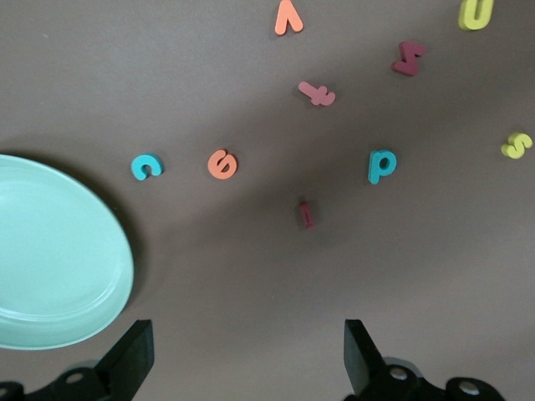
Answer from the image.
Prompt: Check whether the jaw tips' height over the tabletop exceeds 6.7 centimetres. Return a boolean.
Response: True

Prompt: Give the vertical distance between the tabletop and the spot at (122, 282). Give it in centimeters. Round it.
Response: 2

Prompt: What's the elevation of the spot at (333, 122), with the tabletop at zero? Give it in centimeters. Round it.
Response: 0

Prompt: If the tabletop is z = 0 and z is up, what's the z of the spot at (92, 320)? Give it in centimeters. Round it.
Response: 2

